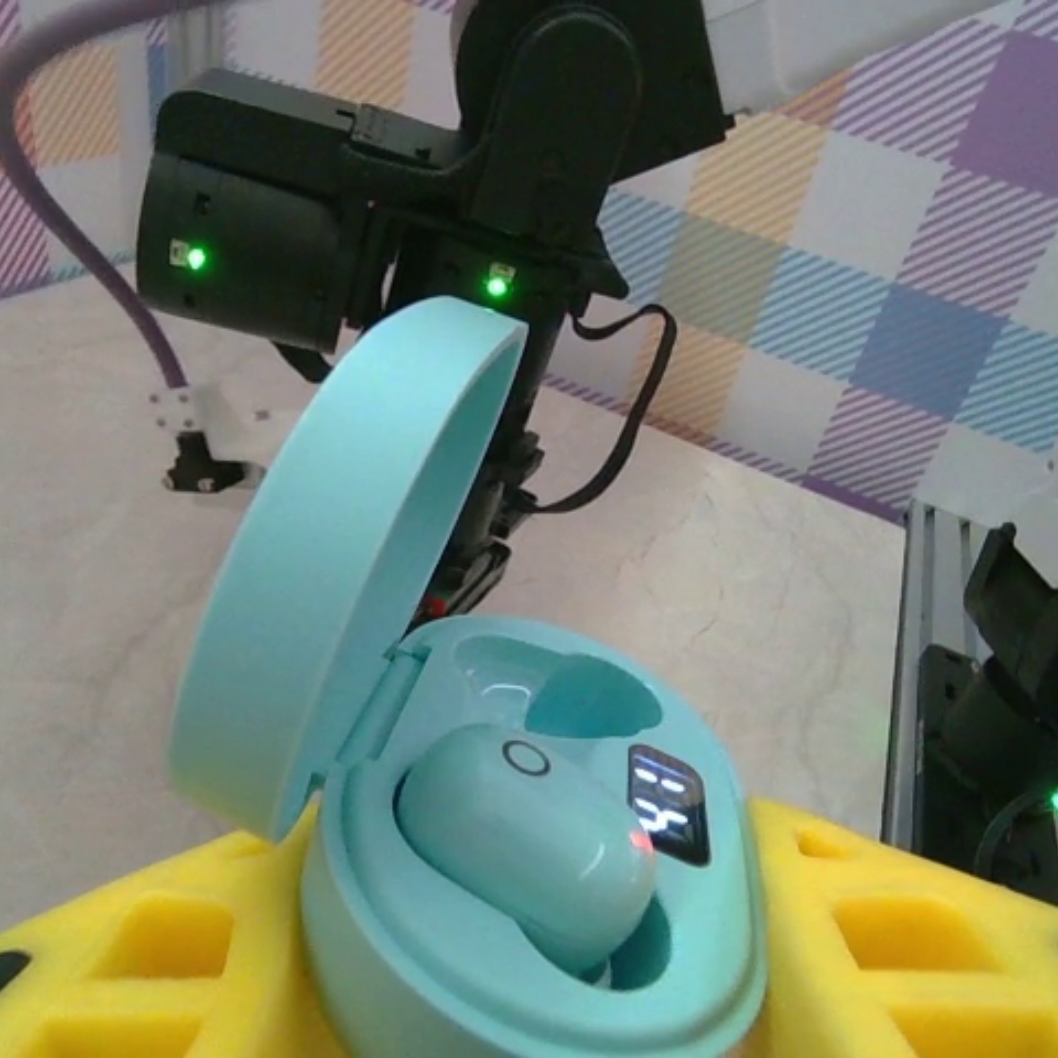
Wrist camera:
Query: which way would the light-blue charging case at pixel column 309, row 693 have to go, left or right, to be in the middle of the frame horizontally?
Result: Right
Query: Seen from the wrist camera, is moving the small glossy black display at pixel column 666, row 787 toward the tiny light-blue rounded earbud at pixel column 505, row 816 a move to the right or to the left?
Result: Left
